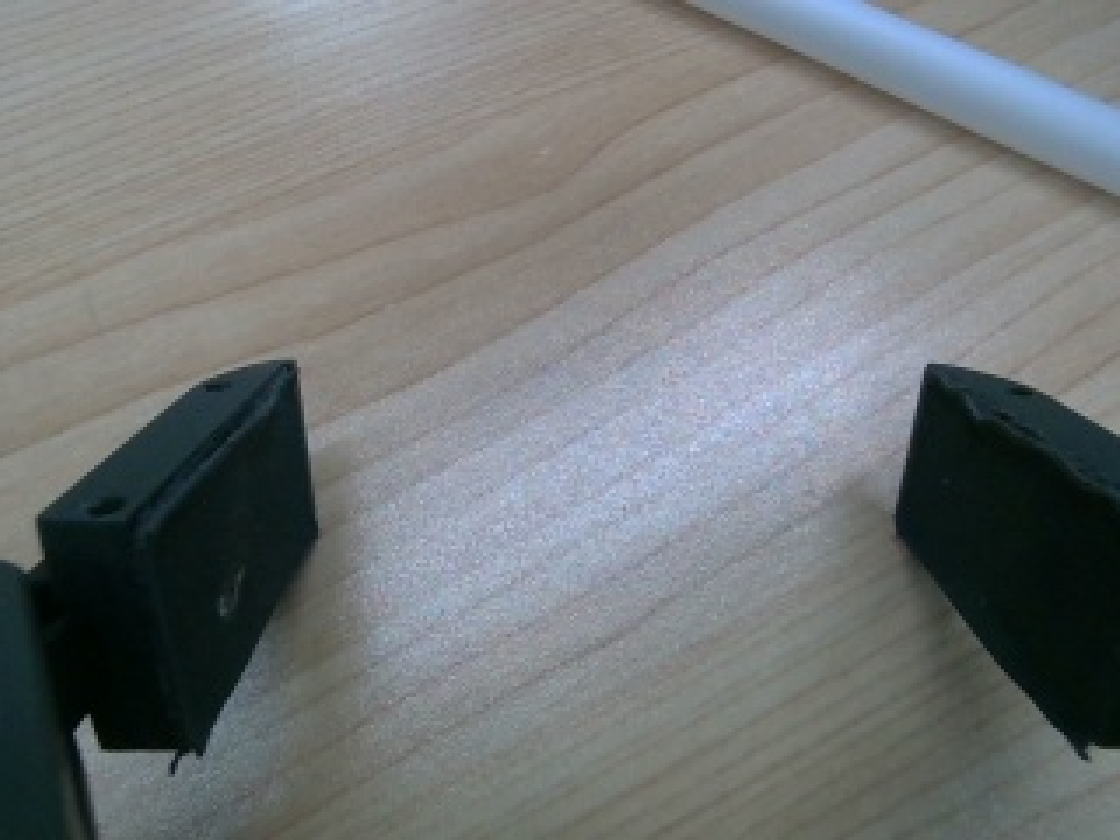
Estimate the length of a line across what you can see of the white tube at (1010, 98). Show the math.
True size ≈ 1.3 cm
Endpoints: (994, 137), (1024, 67)
Size in pixels = √((1024 − 994)² + (137 − 67)²) = 76 px
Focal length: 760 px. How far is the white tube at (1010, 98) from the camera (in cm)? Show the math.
Depth = focal length × true size ÷ size in pixels = 760 × 1.3 ÷ 76 = 13.0 cm
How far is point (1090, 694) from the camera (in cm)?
6.1
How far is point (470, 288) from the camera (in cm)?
11.9
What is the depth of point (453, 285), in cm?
11.9
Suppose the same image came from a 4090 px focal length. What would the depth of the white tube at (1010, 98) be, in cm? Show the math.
Depth = focal length × true size ÷ size in pixels = 4090 × 1.3 ÷ 76 = 70.0 cm
